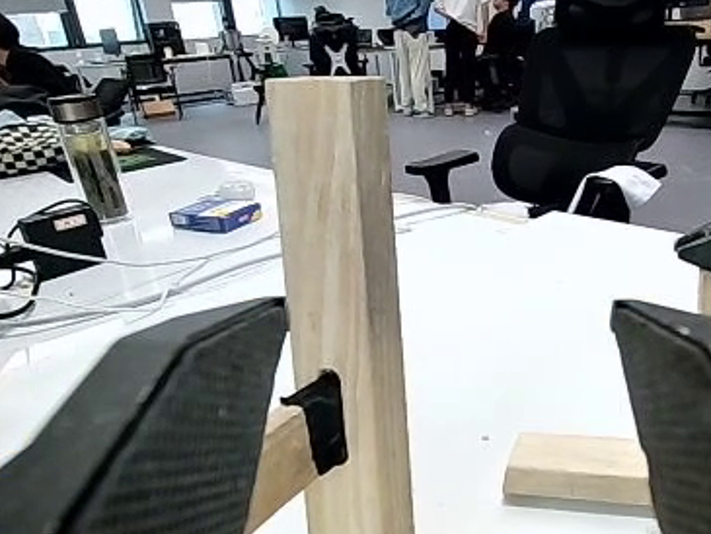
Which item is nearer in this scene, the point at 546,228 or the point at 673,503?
the point at 673,503

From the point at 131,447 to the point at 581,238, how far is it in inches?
25.46

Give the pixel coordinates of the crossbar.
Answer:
(271, 468)

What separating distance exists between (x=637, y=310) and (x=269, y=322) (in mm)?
57

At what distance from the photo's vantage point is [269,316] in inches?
3.73

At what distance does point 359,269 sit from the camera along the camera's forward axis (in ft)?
0.578

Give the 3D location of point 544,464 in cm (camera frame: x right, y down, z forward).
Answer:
(10.6, 11.1, 31.8)

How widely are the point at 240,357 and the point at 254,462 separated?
16mm

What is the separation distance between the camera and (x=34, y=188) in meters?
1.230

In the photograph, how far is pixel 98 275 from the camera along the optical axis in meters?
0.747

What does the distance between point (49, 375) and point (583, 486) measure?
0.443 meters

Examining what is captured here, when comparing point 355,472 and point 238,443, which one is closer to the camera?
point 238,443

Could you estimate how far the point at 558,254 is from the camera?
0.619 meters

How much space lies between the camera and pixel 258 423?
9.0 centimetres

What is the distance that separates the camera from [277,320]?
97 mm

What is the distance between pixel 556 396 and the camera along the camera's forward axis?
391 millimetres

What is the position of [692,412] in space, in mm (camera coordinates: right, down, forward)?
(41, 18, 66)

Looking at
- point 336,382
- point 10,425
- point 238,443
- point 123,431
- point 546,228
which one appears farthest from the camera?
point 546,228
